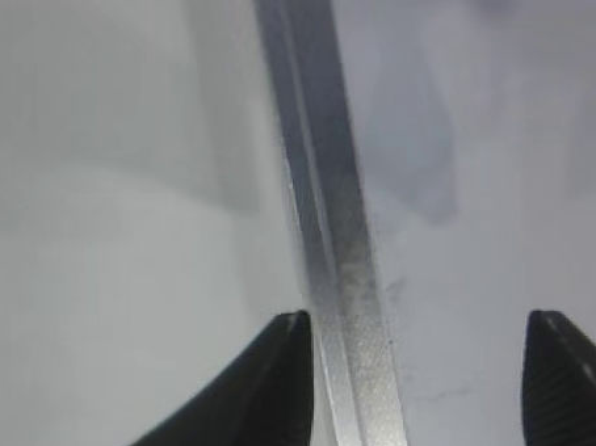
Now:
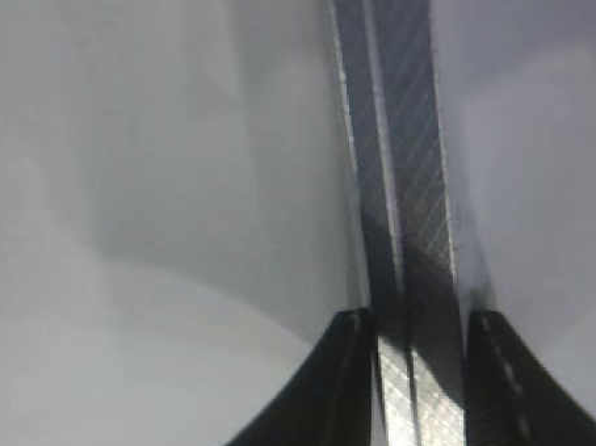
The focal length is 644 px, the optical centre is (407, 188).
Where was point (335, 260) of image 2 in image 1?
[302, 270]
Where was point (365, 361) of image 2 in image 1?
on the gripper
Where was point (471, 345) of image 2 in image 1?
on the gripper
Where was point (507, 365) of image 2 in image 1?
on the gripper
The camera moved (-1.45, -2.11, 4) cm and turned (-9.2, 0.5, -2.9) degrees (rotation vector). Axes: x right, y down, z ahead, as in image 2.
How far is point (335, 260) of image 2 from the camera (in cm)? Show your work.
Same point in image 1: (302, 270)
Lens distortion: small
With the camera's turn undone = (302, 270) rotated by (9.2, -0.5, 2.9) degrees = (296, 161)
Shift in y = 161 - 260 = -99 px
Pixels from centre = 161 - 188 = -27 px
Depth = (focal length × move down - pixels from centre × move ahead) / shift = (644 × (-2.11) - (-27) × 4) / (-99) = (-1358.84 - (-108)) / (-99) = -1250.84 / (-99) = 12.6 cm
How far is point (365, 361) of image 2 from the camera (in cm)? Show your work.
Same point in image 1: it moves with the camera, so can't triangulate
Depth by eye ≈ 10.3 cm
